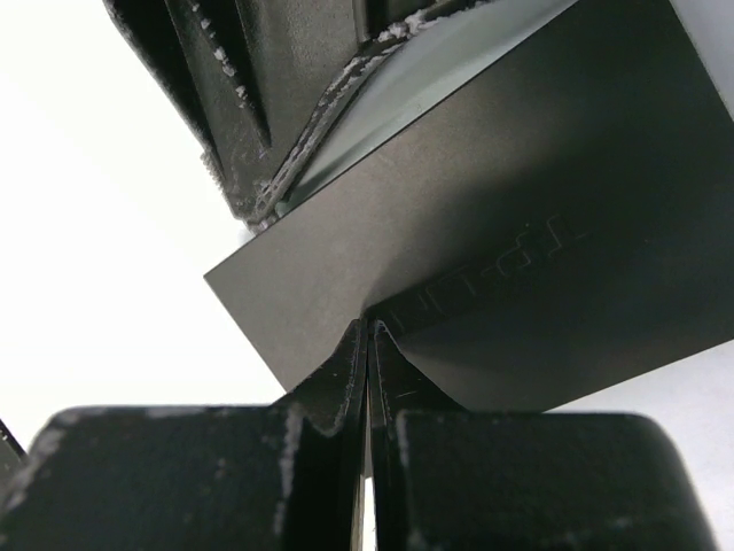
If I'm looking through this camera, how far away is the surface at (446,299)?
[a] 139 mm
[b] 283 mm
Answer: a
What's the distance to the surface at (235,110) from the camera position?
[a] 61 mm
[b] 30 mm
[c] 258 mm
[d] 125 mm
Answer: d
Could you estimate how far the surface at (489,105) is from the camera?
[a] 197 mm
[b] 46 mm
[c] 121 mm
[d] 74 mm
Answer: c
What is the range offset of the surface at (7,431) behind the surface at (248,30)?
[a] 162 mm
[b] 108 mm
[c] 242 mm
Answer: a
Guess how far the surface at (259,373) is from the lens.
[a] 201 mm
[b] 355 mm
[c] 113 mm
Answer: a
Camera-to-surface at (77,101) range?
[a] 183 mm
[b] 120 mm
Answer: a
